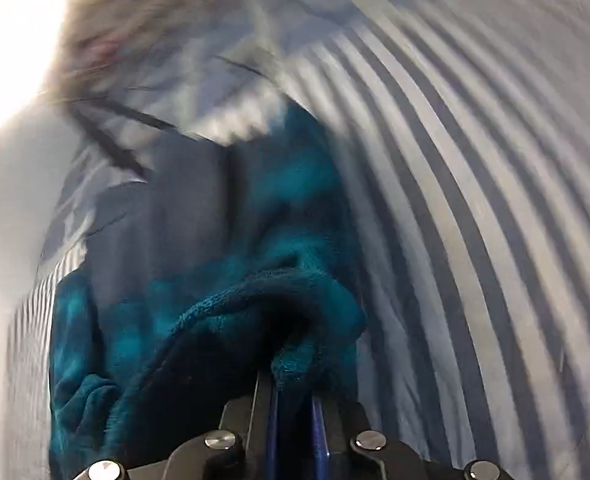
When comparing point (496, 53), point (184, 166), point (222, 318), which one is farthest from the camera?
point (184, 166)

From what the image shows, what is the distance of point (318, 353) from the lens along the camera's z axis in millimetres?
106

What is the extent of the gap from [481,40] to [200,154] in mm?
261

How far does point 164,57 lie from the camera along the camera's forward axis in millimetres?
691

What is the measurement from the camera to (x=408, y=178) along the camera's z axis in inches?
8.58

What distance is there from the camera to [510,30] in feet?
0.74

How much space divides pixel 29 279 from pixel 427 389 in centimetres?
74.9

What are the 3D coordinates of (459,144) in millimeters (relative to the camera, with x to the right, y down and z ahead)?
(100, -59, 209)

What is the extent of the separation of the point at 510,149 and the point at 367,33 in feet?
0.67

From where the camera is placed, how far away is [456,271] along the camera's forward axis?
17.5 centimetres

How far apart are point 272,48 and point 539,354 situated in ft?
1.42

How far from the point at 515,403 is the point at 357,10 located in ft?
1.32

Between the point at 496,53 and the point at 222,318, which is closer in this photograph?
the point at 222,318

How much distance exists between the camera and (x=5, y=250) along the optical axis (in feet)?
1.94

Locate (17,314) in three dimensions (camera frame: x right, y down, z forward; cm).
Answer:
(-49.9, 12.5, 53.1)

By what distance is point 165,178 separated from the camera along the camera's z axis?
13.44 inches

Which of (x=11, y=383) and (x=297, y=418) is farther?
(x=11, y=383)

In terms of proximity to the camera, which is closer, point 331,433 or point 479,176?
point 331,433

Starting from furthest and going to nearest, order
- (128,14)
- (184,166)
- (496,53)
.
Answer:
(128,14)
(184,166)
(496,53)

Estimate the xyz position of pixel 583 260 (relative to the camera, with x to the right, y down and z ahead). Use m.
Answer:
(0.136, 0.007, 0.139)

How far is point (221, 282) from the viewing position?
0.25m

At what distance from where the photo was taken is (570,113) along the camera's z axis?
172 mm

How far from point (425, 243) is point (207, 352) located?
0.422ft
